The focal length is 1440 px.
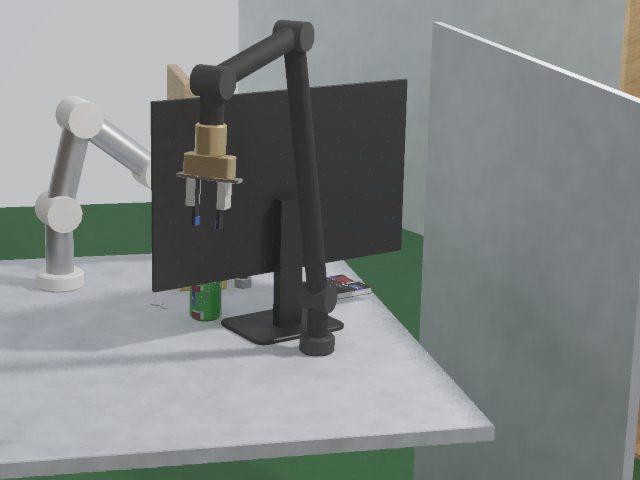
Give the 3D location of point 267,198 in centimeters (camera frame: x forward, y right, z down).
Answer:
(292.4, -10.6, -8.4)

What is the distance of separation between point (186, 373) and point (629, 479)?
0.84 m

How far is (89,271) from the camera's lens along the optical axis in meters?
3.38

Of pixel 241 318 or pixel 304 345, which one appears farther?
pixel 241 318

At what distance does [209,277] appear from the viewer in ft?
9.48

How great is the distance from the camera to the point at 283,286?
9.728 ft

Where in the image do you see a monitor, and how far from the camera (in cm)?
[269,195], 292.5 cm

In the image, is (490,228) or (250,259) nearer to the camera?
(250,259)

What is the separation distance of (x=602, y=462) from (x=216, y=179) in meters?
0.91

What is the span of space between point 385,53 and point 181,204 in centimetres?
469.6

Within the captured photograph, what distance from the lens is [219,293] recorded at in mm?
3044

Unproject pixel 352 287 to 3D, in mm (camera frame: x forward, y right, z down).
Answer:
(3255, 73, 107)

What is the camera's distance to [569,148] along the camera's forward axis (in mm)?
2782

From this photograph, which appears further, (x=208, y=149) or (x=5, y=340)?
(x=5, y=340)

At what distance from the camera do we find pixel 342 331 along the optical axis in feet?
9.85

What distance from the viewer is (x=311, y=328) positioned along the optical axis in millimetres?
2853

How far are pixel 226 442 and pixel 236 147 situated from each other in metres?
0.67

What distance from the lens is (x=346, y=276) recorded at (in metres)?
3.34
